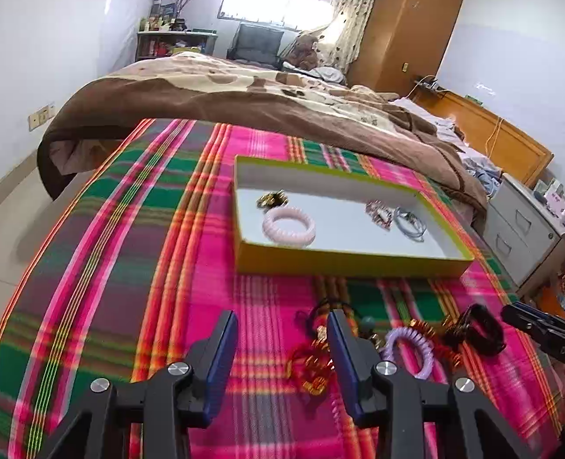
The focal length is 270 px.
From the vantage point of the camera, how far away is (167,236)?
22.2cm

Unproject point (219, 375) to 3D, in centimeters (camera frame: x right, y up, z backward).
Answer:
(-2.1, -4.8, -7.9)

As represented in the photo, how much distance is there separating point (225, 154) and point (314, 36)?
2.793 m

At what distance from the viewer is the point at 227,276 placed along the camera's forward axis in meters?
0.207

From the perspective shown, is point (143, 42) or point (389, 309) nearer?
point (389, 309)

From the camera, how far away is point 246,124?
739mm

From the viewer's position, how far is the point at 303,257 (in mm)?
209

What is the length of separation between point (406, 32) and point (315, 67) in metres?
1.072

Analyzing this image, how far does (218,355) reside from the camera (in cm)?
8.4

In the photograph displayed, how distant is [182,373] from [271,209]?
0.709 ft

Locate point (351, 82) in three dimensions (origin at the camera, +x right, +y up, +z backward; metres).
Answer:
(0.723, 1.580, -2.517)

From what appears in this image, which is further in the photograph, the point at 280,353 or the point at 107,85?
the point at 107,85

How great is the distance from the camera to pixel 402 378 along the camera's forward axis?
0.067 m

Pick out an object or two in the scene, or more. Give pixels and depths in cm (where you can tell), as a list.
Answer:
- brown blanket (244,101): 79.6 cm
- yellow-green tray (349,264): 22.4 cm
- pink coil bracelet (289,226)
- plaid cloth (120,273): 17.9 cm
- purple coil bracelet (409,350)
- black band (481,331)

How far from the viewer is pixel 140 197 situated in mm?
252

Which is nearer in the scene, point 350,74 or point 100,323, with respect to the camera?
point 100,323

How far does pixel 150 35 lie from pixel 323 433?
2.996 m

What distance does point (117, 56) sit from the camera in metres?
1.624
